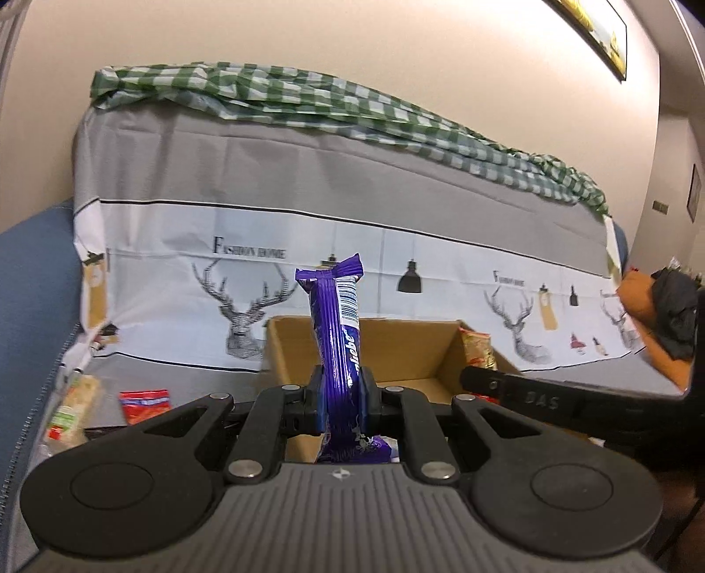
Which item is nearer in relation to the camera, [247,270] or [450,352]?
[450,352]

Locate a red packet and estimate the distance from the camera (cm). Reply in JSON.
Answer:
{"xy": [146, 403], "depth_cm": 32.8}

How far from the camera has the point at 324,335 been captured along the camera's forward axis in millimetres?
149

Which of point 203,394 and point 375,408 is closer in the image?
point 375,408

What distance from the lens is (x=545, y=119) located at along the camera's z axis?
0.88 meters

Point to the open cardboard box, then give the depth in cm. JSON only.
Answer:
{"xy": [423, 337], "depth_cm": 44.7}

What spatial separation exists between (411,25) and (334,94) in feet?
1.31

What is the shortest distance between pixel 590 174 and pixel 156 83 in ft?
5.06

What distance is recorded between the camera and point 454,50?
2.338 feet

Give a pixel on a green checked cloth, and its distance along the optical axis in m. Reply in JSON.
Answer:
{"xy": [309, 95], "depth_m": 0.537}

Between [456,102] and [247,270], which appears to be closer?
[247,270]

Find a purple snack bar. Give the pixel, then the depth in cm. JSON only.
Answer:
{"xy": [337, 322], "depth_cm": 15.2}

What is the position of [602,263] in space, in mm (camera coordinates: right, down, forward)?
(1018, -126, 984)

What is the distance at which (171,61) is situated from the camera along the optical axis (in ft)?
1.73

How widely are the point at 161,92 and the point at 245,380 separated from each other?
497 millimetres

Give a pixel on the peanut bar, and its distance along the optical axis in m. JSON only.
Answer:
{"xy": [478, 348], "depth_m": 0.243}

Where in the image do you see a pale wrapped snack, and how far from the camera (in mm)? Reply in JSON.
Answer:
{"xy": [73, 408], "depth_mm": 256}

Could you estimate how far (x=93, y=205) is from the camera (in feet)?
1.26

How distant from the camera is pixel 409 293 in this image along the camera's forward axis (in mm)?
660

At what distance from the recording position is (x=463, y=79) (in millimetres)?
755

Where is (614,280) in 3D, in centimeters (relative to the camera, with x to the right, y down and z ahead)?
(113.7, -6.1, 102.3)

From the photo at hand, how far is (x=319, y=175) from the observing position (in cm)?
57.5

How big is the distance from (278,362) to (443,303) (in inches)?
19.07
